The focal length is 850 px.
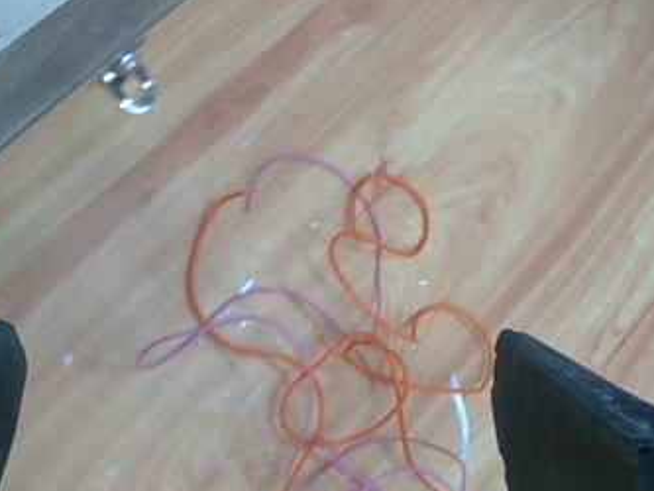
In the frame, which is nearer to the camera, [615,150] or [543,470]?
[543,470]

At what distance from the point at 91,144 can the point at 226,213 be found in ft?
0.181

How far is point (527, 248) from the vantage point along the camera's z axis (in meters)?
0.381

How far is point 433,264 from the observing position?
0.355m

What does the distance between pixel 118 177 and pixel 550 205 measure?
199 millimetres

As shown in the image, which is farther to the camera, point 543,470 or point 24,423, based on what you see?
point 24,423

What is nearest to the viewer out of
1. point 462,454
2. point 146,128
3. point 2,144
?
point 2,144

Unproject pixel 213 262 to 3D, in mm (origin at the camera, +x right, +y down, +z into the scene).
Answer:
(-42, 6, 308)

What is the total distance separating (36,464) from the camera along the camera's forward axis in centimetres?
26.7

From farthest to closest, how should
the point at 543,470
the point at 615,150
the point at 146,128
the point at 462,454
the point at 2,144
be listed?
1. the point at 615,150
2. the point at 462,454
3. the point at 146,128
4. the point at 2,144
5. the point at 543,470

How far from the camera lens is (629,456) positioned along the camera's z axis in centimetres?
9.7

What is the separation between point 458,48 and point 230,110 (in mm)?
117

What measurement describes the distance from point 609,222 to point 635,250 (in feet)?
0.064

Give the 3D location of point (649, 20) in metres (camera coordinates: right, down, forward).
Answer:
(0.163, -0.114, 0.444)

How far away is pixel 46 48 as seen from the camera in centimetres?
26.4

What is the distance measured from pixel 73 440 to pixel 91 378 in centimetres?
2.1

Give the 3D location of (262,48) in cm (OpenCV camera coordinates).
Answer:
(-2.6, -7.7, 33.1)

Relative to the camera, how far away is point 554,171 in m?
0.396

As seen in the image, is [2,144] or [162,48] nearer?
[2,144]

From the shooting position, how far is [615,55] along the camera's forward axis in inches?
16.86

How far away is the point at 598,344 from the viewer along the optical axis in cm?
39.4

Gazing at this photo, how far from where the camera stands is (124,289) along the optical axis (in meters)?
0.290

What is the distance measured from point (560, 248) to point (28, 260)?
0.234m
